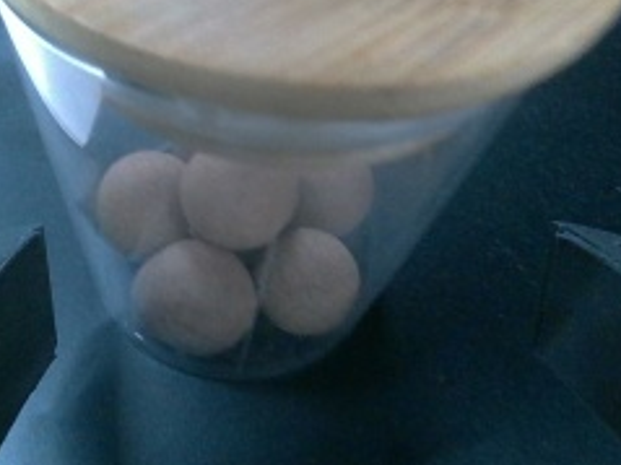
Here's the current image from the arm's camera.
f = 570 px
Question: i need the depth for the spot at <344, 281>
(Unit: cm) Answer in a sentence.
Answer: The spot at <344, 281> is at a depth of 8.8 cm.

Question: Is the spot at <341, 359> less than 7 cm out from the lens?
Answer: no

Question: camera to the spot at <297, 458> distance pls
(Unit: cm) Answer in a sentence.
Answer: Looking through the camera, the spot at <297, 458> is about 11.1 cm away.

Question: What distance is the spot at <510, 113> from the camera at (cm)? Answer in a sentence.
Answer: Measured from the camera, the spot at <510, 113> is 16.4 cm away.

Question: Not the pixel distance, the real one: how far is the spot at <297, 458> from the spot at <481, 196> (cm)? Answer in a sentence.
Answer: The spot at <297, 458> and the spot at <481, 196> sit about 7.9 cm from each other.

